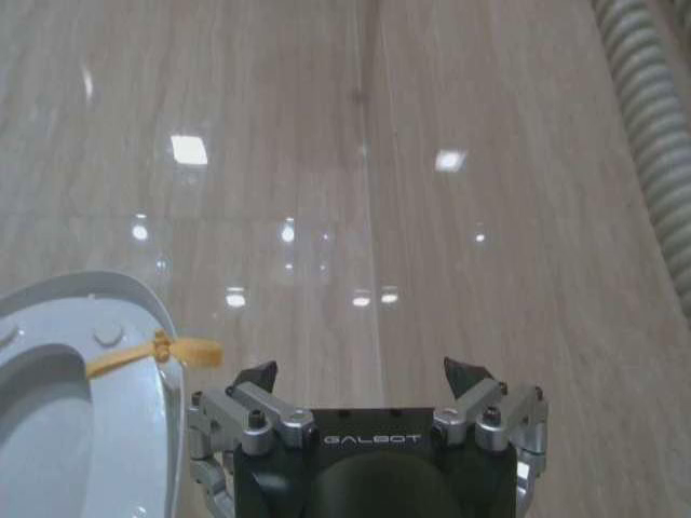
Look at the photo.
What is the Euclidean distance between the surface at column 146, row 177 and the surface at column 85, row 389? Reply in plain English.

Going straight from the surface at column 146, row 177 to the surface at column 85, row 389 covers 19.8 inches.

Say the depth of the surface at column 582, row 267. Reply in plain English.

The camera sees the surface at column 582, row 267 at a depth of 8.6 inches.

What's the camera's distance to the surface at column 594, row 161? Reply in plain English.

The camera is separated from the surface at column 594, row 161 by 8.3 inches.

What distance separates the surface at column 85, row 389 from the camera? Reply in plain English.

The depth of the surface at column 85, row 389 is 16.9 inches.

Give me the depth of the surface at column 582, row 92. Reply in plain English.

The camera is separated from the surface at column 582, row 92 by 8.6 inches.

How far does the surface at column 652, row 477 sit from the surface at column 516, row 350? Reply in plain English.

The real-world distance between the surface at column 516, row 350 and the surface at column 652, row 477 is approximately 4.5 inches.

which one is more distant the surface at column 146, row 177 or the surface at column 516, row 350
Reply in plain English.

Of the two, the surface at column 146, row 177 and the surface at column 516, row 350, the farther is the surface at column 146, row 177.

